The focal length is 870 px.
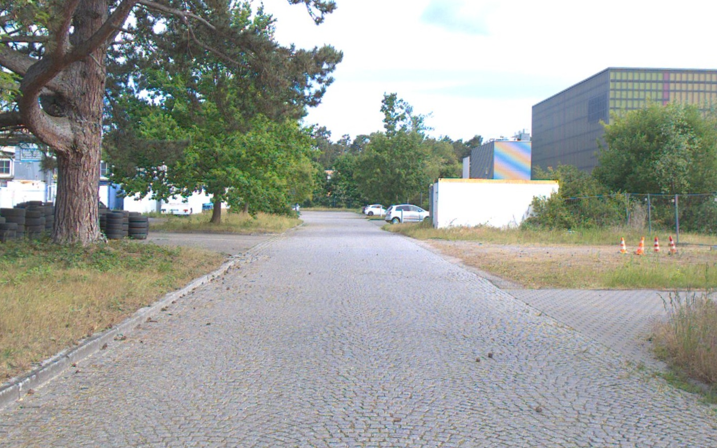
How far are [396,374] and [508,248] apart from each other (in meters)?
24.6

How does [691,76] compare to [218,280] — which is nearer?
[218,280]

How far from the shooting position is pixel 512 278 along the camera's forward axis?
1919cm

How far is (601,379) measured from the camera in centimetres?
828

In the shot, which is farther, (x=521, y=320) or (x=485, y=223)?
(x=485, y=223)

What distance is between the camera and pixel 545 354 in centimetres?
947

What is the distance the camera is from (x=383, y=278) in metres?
18.6

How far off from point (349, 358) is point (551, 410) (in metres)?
2.61

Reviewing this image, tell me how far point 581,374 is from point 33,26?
7116 mm

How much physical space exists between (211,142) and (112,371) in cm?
3627

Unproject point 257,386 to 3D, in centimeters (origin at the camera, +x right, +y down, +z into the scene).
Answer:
(-87, 134, 749)

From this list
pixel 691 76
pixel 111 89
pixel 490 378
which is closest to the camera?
pixel 490 378

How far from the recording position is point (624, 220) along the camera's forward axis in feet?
138

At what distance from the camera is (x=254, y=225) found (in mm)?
46379

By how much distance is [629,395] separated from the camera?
756 cm

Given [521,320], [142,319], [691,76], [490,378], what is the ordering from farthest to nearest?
[691,76] → [521,320] → [142,319] → [490,378]

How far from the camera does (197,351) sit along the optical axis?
927 centimetres

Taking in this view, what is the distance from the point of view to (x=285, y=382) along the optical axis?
24.9ft

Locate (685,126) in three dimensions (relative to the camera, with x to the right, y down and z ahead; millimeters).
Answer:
(16522, -4683, 44233)

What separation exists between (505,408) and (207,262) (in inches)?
550

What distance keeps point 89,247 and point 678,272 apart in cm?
1339

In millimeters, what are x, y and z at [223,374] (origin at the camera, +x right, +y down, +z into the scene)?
(-1243, 1318, 7966)
